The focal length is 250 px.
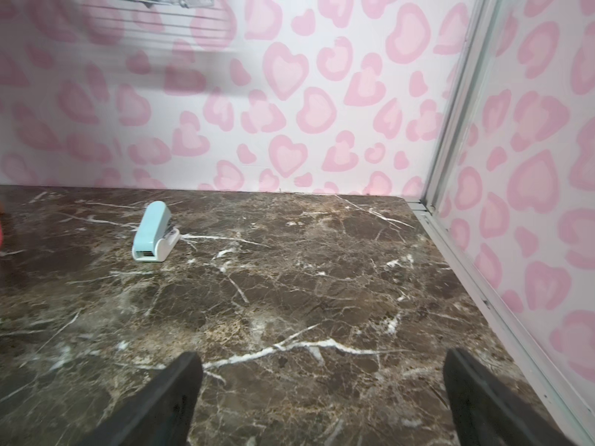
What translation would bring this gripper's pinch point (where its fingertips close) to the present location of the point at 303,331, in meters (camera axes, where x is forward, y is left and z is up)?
(0.146, 0.002, -0.046)

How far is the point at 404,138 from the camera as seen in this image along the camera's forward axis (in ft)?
1.50

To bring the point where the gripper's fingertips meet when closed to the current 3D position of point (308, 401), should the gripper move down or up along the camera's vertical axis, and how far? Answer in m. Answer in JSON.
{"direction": "down", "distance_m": 0.077}

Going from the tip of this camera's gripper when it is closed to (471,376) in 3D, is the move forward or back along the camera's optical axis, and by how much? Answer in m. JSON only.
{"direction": "back", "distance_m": 0.022}

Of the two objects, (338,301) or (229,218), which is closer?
(338,301)

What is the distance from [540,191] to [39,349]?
1.766 feet

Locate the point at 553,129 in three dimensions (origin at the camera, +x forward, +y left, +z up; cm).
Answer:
(27.1, -30.4, 10.4)

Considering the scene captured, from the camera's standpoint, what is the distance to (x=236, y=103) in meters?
0.44

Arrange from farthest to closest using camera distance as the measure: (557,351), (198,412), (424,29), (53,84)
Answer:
(53,84) > (424,29) > (557,351) > (198,412)

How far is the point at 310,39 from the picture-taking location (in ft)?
1.29

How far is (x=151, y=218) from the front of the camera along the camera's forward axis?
31.5cm

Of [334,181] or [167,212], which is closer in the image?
[167,212]

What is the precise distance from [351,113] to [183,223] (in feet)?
1.07

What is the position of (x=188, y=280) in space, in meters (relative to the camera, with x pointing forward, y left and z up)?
(0.294, 0.122, -0.061)

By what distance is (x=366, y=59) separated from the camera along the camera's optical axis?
40.3 cm

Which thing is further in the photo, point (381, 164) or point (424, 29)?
point (381, 164)

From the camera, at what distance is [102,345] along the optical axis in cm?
23.2

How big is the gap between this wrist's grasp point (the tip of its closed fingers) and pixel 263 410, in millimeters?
127

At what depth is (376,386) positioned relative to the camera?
19.9 centimetres

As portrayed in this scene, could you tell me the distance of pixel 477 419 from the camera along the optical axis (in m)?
0.07

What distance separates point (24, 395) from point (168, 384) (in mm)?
214

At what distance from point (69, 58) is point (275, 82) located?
0.32 meters

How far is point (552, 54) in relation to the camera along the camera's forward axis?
274mm

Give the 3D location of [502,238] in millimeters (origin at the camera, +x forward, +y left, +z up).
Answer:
(337, -297, -21)

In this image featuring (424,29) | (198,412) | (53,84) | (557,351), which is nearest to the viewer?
(198,412)

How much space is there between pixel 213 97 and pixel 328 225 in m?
0.28

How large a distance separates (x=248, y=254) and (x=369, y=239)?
0.564ft
